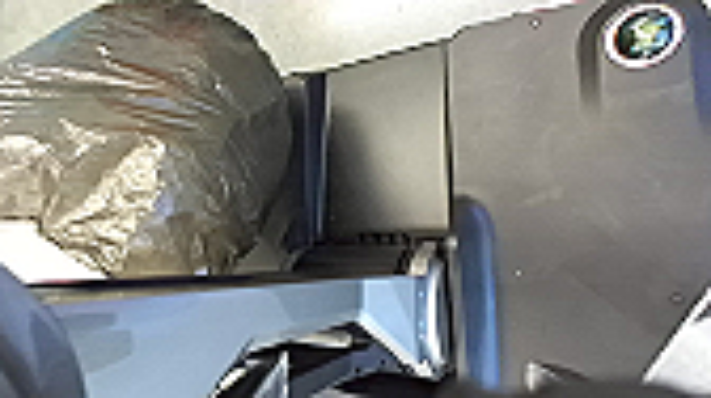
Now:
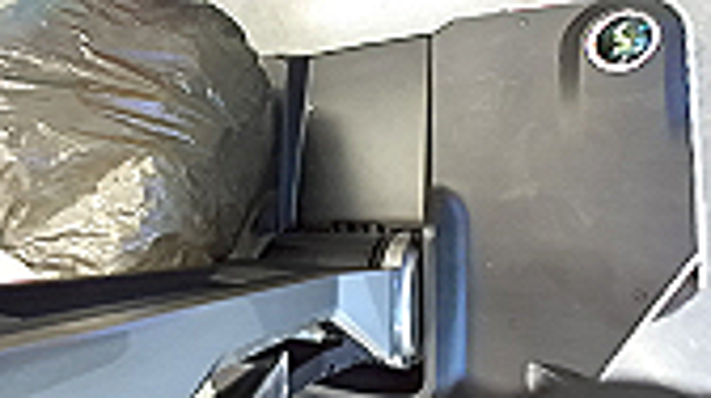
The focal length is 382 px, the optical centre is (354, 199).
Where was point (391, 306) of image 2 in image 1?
[417, 315]
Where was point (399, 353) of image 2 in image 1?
[429, 362]
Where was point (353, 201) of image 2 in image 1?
[377, 212]
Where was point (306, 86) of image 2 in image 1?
[325, 103]
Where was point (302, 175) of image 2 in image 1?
[327, 189]
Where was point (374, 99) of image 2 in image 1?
[392, 110]
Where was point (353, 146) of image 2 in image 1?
[374, 157]
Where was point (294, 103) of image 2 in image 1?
[314, 121]
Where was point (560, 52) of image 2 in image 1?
[578, 52]
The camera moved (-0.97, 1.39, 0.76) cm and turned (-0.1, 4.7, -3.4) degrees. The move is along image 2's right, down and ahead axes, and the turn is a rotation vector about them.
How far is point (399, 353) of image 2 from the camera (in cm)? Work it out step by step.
Match in image 1: (429, 362)
Lens distortion: small
Without the rotation = (429, 362) rotated by (0.1, -4.7, 3.4) degrees = (387, 363)
Shift in x = 387 − 399 = -12 px
Pixels from centre = 387 − 354 = 33 px
Depth = (focal length × move right − pixels from centre × move ahead) ÷ shift = (382 × (-0.97) − 33 × 0.76) ÷ (-12) = (-370.54 − 25.08) ÷ (-12) = -395.62 ÷ (-12) = 33.0 cm
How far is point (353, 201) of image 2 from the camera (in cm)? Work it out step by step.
Match in image 1: (377, 212)
Lens distortion: small
Without the rotation = (377, 212) rotated by (0.1, -4.7, 3.4) degrees = (345, 212)
Shift in y = 212 − 201 = 11 px
Pixels from centre = 212 − 199 = 13 px
Depth = (focal length × move down − pixels from centre × move ahead) ÷ shift = (382 × 1.39 − 13 × 0.76) ÷ 11 = (530.98 − 9.88) ÷ 11 = 521.1 ÷ 11 = 47.4 cm
